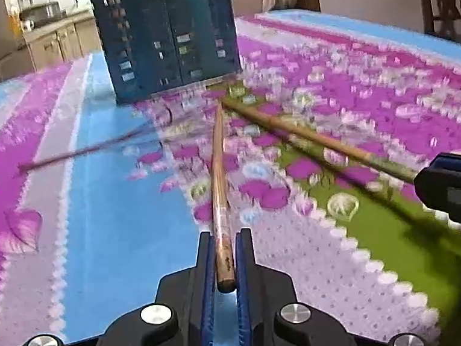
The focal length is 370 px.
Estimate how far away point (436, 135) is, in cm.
22.4
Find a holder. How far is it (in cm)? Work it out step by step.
Location: (164, 29)
Edges: (100, 42), (233, 9)
Size in the image = √((233 - 100)² + (42 - 9)²) = 137 px
Real size ≈ 14.7 cm
Depth = focal length · real size / size in the image = 370 · 14.7 / 137 = 39.7 cm
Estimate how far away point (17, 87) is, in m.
0.647
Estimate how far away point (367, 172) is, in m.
0.204
